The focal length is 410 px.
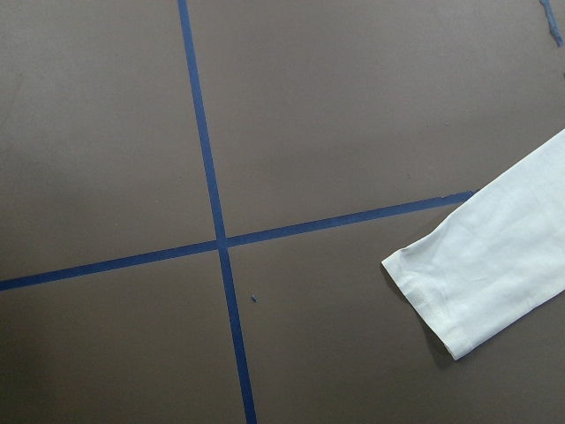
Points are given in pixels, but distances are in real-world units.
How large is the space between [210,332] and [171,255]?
0.087 m

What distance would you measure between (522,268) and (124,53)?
479 millimetres

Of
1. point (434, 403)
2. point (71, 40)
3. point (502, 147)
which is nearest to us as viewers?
point (434, 403)

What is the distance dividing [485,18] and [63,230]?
0.511 meters

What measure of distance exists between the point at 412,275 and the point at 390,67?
0.735ft

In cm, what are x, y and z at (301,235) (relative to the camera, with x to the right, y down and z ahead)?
(1.9, 2.2, 42.1)

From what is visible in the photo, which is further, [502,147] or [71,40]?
[71,40]

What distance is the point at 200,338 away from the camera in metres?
0.407

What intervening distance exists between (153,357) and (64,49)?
1.150 ft

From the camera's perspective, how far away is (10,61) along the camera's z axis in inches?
18.08

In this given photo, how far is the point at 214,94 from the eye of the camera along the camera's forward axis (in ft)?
1.467

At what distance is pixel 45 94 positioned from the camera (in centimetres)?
45.2

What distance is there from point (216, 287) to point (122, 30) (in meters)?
0.307

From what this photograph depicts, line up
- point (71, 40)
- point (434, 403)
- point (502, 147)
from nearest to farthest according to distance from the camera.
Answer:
point (434, 403) < point (502, 147) < point (71, 40)

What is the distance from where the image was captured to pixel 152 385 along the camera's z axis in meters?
0.401

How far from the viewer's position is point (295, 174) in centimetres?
43.1

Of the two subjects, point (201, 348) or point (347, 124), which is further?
point (347, 124)

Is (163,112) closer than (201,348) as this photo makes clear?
No

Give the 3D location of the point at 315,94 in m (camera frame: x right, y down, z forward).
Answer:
(0.035, -0.129, 0.444)

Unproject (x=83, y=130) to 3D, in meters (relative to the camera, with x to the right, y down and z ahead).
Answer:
(-0.216, -0.091, 0.444)

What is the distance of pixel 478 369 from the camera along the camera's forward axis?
397 mm

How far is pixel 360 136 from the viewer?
0.436 meters

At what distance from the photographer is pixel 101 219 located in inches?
16.85
